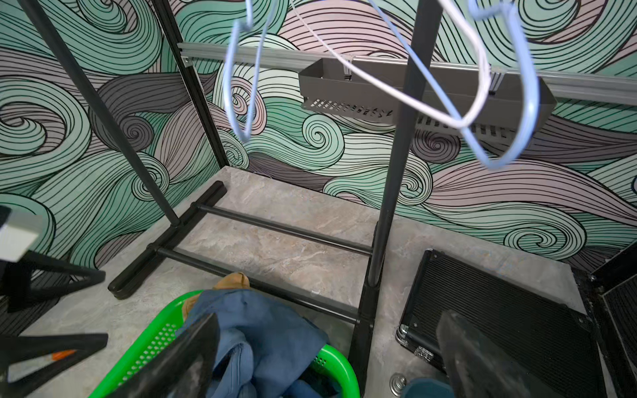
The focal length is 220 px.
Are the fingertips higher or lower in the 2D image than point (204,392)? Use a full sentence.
The fingertips are higher in the 2D image.

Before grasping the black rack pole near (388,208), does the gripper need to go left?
nope

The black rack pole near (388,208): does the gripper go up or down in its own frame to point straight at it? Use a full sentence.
In the gripper frame, the vertical direction toward the black rack pole near (388,208) is down.

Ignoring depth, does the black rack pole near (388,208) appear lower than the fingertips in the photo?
Nope.

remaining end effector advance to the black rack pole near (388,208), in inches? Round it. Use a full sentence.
Ignoring sideways offset, the black rack pole near (388,208) is ahead of the fingertips along the gripper's axis by 9 in.

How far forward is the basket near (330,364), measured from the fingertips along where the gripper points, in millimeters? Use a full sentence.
To be level with the basket near (330,364), the gripper must still advance 146 mm.

